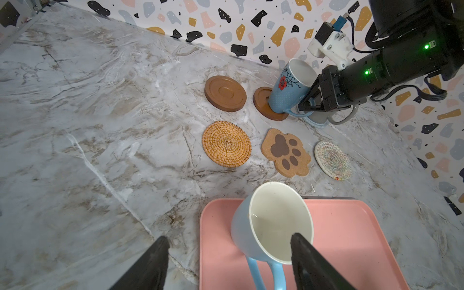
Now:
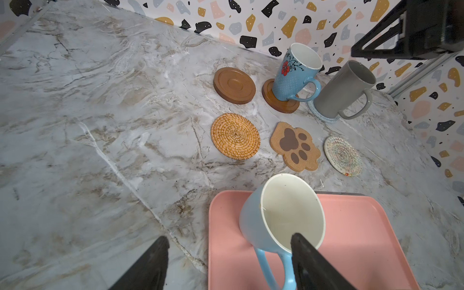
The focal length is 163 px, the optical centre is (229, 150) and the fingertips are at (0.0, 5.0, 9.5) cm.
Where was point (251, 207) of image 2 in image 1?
[241, 216]
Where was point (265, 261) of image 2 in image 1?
[257, 270]
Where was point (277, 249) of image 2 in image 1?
[266, 258]
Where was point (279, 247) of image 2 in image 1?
[268, 256]
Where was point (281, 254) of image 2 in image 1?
[270, 263]
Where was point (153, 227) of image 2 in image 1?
[143, 239]
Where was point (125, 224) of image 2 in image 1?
[114, 237]
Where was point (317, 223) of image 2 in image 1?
[306, 230]
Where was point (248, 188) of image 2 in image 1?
[239, 196]
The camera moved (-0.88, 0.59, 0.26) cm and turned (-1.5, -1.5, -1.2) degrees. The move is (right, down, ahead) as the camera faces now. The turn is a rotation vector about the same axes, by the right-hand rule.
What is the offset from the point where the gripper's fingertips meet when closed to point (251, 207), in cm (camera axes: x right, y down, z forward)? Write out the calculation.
In image 1: (241, 216)
Lens distortion: small
Corrected for the turn = (241, 216) rotated by (1.5, 1.5, 1.2) degrees = (244, 211)
Shift in x = 244 - 251 = -7 px, too small to triangulate
Depth ≈ 19.2 cm
Right of the camera ≈ 2.7 cm
Down from the camera ≈ 6.3 cm
Offset = (right, down, depth) - fingertips = (2.7, 6.3, 19.2) - (0.0, 5.0, 9.5) = (2.7, 1.3, 9.7) cm
Between the fingers? no
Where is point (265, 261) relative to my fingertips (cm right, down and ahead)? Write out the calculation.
In image 1: (257, 270)
Lens distortion: small
Corrected for the turn = (257, 270) rotated by (1.5, 1.5, 1.2) degrees = (258, 265)
Shift in x = 258 - 265 = -7 px, too small to triangulate
Depth ≈ 20.6 cm
Right of the camera ≈ 4.6 cm
Down from the camera ≈ 13.1 cm
Offset = (right, down, depth) - fingertips = (4.6, 13.1, 20.6) - (0.0, 5.0, 9.5) = (4.6, 8.1, 11.1) cm
Between the fingers? no
